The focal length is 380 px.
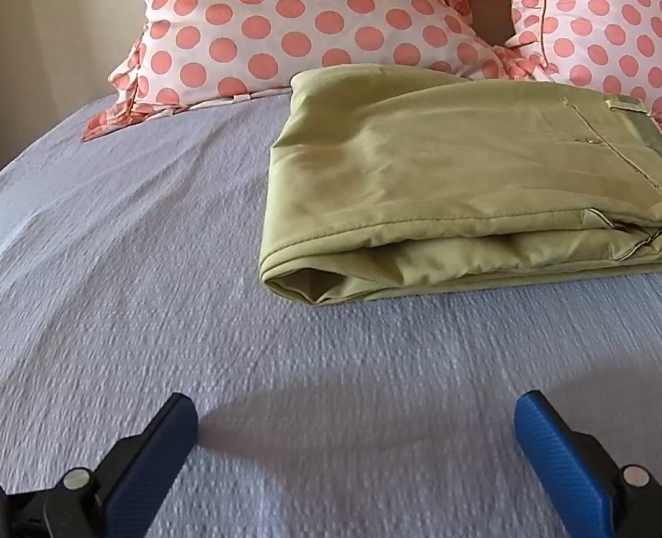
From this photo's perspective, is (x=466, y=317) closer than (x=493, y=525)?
No

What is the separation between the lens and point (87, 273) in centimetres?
17.0

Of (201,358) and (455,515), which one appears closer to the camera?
(455,515)

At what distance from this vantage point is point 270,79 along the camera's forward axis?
342 millimetres

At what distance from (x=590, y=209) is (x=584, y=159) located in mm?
96

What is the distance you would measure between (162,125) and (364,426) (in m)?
0.330

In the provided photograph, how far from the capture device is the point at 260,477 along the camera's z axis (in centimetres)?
10.0

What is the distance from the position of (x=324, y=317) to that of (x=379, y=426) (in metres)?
0.049

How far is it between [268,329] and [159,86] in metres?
0.334

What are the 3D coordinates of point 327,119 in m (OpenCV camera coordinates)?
(-0.003, -0.095, 0.229)

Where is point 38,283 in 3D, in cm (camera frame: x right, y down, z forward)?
(-16.7, 0.5, 16.8)

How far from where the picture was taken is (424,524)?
0.086 m

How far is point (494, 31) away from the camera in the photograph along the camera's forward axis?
1.431 ft

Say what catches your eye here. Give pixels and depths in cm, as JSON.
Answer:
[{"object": "lilac bedspread", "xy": [111, 321], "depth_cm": 14.7}]

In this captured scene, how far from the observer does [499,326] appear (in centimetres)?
13.6

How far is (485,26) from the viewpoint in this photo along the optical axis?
438 millimetres

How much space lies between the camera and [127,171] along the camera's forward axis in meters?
0.256

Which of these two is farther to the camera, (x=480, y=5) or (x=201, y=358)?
(x=480, y=5)
